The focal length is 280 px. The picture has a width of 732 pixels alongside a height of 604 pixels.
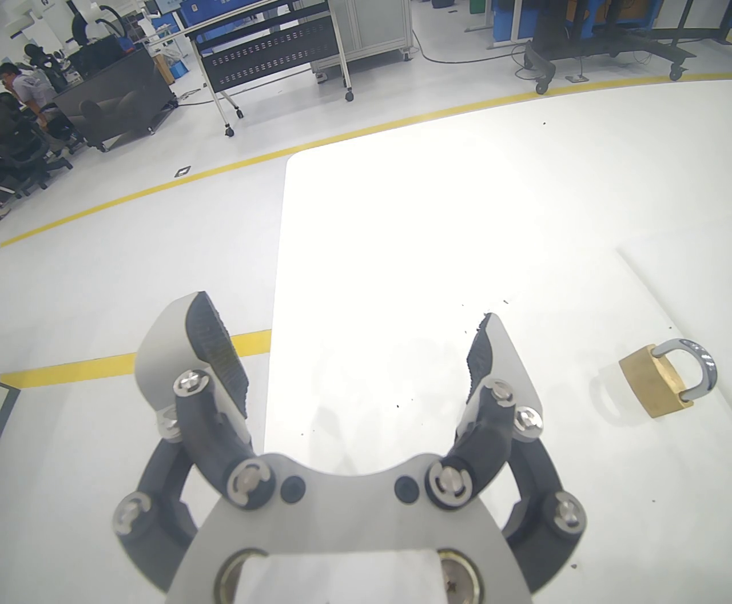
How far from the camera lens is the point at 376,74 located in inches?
99.05

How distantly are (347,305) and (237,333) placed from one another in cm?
116.8

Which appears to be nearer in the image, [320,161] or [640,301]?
[640,301]

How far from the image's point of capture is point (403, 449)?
0.204 m

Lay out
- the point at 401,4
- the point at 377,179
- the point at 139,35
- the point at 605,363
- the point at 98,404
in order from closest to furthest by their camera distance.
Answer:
the point at 605,363 → the point at 377,179 → the point at 98,404 → the point at 401,4 → the point at 139,35

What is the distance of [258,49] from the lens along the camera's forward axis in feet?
6.734

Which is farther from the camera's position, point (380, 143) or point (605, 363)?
point (380, 143)

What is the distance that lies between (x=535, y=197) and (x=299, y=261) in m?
0.283

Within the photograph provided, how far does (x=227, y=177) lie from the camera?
2.102 m

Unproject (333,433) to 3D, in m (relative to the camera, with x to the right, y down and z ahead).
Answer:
(-0.017, 0.106, 0.219)

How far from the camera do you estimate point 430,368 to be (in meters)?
0.230

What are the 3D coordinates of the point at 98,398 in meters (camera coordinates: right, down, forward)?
(-1.287, 0.482, 1.290)

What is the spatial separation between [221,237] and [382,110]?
1.550 meters

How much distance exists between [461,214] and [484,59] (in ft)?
9.454

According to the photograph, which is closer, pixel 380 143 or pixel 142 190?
pixel 380 143

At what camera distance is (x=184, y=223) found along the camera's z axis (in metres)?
1.896

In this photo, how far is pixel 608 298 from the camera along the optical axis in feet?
0.752

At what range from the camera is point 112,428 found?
1.183m

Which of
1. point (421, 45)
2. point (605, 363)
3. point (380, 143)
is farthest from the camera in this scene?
point (421, 45)

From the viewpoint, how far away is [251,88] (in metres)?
3.186

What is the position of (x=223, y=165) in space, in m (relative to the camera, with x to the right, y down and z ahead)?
(-1.102, -1.147, 2.244)

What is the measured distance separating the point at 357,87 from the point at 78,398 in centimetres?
307.3

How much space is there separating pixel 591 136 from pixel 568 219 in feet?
0.597
